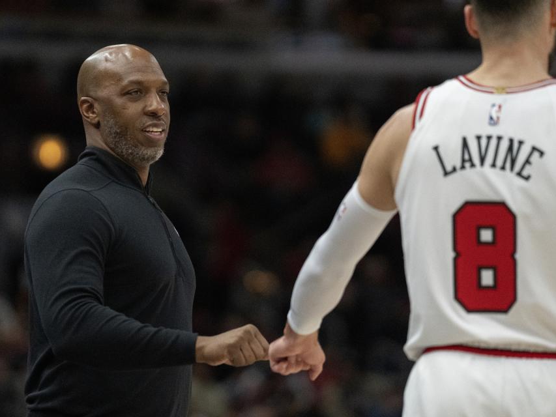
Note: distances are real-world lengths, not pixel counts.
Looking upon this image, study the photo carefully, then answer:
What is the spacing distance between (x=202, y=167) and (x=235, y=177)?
602 mm

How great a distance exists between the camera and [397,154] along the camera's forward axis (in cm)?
713

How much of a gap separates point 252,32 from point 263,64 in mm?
756

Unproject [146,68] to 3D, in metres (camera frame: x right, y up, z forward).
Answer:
(-0.53, 0.57, 8.29)

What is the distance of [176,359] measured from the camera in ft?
23.0

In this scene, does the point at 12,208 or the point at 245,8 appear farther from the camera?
the point at 245,8

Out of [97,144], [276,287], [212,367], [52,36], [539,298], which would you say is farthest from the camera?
[52,36]

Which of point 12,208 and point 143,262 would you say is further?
point 12,208

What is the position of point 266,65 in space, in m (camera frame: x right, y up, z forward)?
(-0.21, 2.55, 36.53)

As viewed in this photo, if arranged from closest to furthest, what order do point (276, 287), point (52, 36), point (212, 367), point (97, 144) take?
point (97, 144) → point (212, 367) → point (276, 287) → point (52, 36)

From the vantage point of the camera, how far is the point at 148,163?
330 inches

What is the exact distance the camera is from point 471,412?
665cm

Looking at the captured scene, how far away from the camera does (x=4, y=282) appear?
28190mm

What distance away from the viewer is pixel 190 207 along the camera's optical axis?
32276 millimetres

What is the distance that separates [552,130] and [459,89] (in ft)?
1.54

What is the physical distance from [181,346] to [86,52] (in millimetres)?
27988

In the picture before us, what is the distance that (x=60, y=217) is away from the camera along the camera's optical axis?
24.3ft

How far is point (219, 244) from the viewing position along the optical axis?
30.0 meters

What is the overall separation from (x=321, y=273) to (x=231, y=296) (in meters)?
20.2

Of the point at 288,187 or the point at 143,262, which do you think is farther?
the point at 288,187

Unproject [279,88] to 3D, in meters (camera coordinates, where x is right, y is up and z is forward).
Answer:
(0.02, 2.07, 35.53)

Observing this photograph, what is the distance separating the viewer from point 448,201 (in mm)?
6873

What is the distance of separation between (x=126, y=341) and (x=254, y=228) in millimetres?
24908
